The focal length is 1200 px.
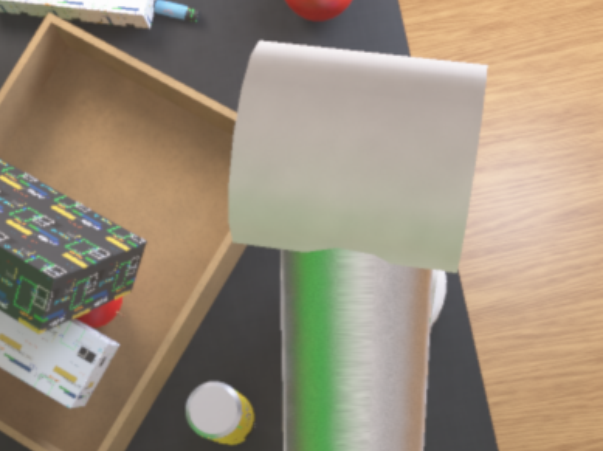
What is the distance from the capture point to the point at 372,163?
554 millimetres

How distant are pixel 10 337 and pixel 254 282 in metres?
0.267

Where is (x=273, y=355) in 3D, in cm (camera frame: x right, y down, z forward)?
(-2.9, 13.6, 125.4)

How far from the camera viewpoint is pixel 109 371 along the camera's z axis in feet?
4.131

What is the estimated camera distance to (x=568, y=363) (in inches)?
72.65

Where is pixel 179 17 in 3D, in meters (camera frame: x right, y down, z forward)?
(-0.136, -0.230, 1.338)

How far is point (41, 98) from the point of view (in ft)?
4.374

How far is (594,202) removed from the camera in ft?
6.227

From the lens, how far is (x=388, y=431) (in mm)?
637

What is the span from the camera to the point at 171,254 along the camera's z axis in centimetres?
128.3

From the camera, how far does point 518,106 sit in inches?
76.40

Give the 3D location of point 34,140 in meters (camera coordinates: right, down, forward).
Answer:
(-0.296, -0.095, 1.323)

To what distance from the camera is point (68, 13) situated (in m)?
1.335
